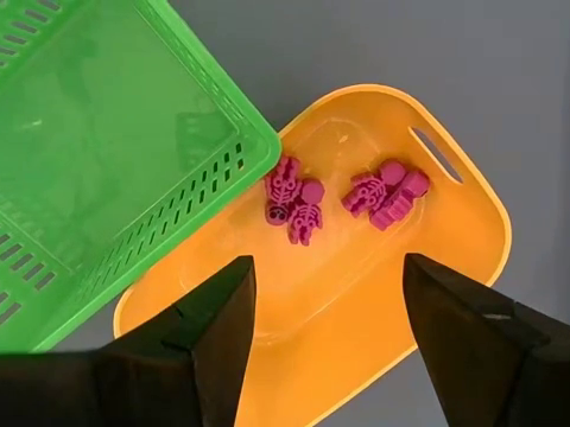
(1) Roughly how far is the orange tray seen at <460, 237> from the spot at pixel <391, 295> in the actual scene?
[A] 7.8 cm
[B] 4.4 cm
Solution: B
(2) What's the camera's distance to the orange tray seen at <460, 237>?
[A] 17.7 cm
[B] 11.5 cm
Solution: A
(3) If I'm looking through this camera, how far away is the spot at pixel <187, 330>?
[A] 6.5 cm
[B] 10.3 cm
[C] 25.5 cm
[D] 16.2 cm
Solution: A
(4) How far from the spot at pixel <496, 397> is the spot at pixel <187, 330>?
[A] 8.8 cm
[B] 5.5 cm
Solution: B
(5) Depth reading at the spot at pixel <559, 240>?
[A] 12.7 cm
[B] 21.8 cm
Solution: B
